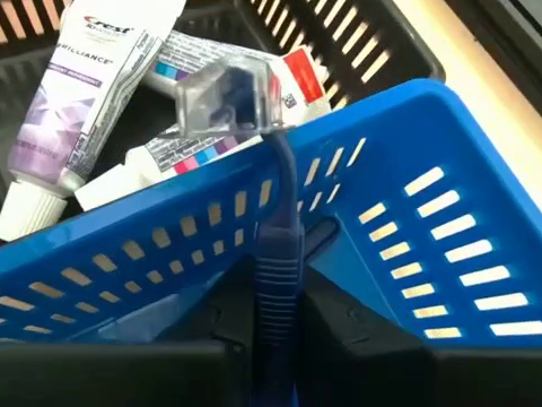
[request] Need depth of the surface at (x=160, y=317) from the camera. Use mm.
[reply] Close to 120 mm.
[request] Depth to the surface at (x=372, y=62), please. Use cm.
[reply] Depth: 13.2 cm.
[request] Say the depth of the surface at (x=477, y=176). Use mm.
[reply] Depth: 95 mm.
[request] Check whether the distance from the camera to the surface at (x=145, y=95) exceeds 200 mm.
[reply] nope
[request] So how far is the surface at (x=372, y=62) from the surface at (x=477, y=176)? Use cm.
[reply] Close to 5.8 cm.
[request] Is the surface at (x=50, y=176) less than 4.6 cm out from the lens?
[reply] nope
